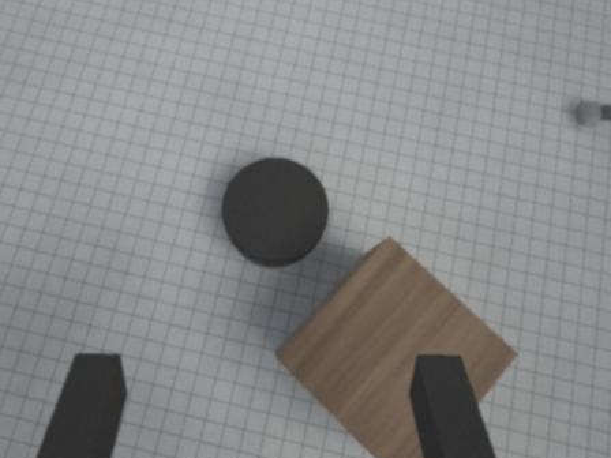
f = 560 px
Q: am I lined up on the cylinder seen at (274, 211) to within 5cm
Format: JSON
A: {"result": true}
Q: how far is the block seen at (382, 348) off the gripper centerline, left or right? I need it in centimetres. Format: JSON Positive means right.
A: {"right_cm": 3.8}
Q: Say whether the bolt seen at (604, 112) is left of the gripper. Format: JSON
A: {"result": false}
Q: Determine the axial distance between the fingertips and the cylinder seen at (274, 211). I need it in centimetres. Format: JSON
A: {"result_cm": 10.4}
